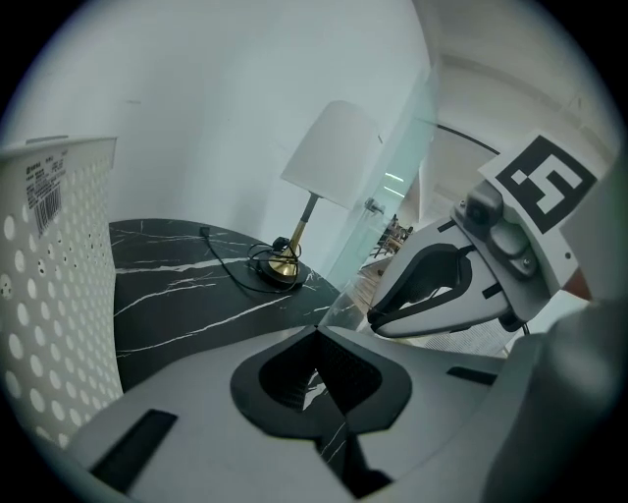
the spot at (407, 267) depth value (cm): 11.6
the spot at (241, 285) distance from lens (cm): 27.5
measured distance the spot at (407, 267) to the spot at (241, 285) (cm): 28.1
